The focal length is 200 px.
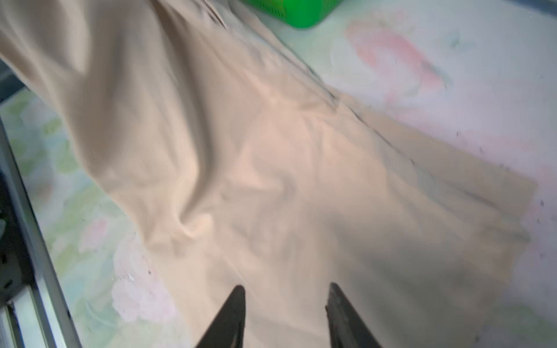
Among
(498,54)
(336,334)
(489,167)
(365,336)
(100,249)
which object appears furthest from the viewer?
(498,54)

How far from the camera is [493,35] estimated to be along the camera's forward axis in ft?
0.904

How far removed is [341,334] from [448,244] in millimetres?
184

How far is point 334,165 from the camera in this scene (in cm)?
23.8

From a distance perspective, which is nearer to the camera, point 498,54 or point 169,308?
point 169,308

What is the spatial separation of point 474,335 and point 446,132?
7.68 inches

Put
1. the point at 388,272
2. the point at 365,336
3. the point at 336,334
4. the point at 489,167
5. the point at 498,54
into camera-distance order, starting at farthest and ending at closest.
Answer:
the point at 498,54 > the point at 489,167 > the point at 388,272 > the point at 336,334 > the point at 365,336

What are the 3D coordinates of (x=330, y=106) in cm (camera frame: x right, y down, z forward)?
(6.5, -9.4, 26.7)

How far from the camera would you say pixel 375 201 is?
21.9 centimetres

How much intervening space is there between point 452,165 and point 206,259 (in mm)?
295

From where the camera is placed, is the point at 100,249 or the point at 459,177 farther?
the point at 100,249

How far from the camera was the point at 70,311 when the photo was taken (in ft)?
0.728

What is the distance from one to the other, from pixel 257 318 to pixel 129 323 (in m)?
0.141

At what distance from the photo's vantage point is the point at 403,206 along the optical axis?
0.700 feet

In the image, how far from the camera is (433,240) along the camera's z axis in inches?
7.84

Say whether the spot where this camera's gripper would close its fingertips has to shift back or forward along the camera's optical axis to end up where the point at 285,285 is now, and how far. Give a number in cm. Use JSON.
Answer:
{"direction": "forward", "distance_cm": 10.8}

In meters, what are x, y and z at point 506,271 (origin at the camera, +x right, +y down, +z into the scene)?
(0.210, 0.079, 0.183)

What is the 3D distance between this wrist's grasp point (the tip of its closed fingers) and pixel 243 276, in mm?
130

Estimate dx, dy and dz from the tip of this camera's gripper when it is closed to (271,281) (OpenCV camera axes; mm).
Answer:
(-10, 47, 110)

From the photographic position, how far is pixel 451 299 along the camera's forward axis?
7.14 inches

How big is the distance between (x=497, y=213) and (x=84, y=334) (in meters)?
0.453

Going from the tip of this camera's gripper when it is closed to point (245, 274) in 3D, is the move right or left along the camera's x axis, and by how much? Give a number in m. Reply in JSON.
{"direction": "left", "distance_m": 0.039}

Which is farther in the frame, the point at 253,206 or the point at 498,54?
the point at 498,54

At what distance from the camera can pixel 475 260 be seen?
0.189m

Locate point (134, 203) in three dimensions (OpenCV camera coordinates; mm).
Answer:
(-178, 26, 234)

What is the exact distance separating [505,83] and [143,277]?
49.4cm

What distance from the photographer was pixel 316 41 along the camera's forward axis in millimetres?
312
